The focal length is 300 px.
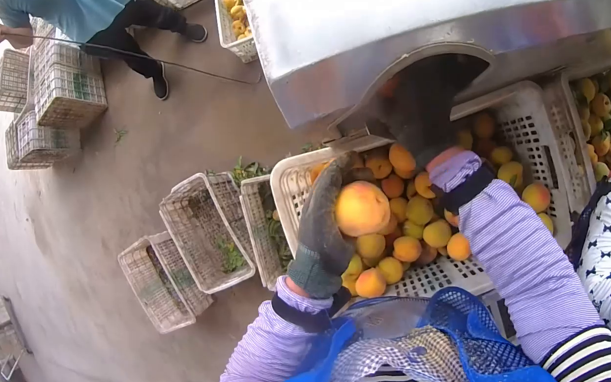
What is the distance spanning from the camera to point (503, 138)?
23.66 inches

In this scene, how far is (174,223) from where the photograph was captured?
1513 mm

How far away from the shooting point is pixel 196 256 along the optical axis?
152.6 cm

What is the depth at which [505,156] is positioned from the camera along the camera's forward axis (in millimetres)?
565

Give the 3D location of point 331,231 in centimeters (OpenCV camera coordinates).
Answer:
(2.8, 4.4, 32.2)

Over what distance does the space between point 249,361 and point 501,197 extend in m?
0.356

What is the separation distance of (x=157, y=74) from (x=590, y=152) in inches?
82.11

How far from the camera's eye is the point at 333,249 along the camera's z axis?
32.7 centimetres

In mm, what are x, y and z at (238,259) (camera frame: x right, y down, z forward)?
(-386, 387, 1664)

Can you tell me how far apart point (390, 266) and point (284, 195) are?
29.8 centimetres

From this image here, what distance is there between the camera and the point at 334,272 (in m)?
0.339

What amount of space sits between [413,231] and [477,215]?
0.405m

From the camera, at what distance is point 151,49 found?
153.0cm

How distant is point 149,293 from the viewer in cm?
164.1

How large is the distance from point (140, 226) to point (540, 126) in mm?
2371

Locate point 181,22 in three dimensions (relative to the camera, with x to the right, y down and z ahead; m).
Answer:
(-0.733, -0.910, 1.397)

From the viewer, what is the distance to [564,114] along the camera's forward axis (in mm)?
437
